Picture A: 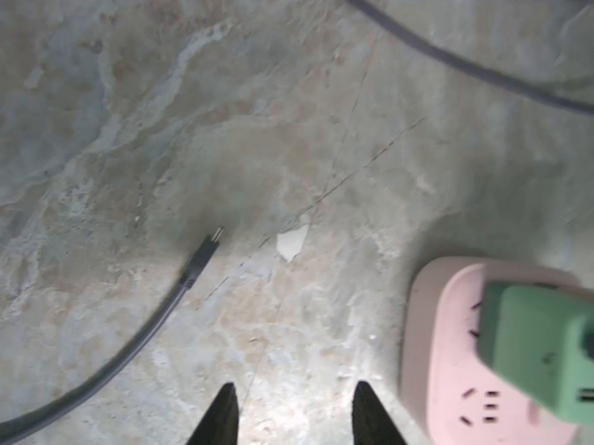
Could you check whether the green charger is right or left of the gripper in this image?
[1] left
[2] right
2
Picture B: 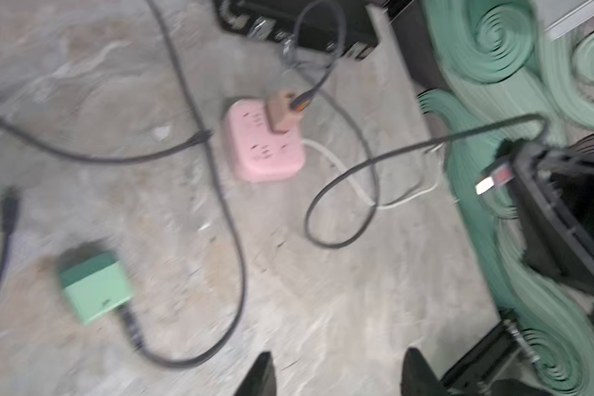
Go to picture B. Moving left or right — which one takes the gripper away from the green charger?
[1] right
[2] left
1
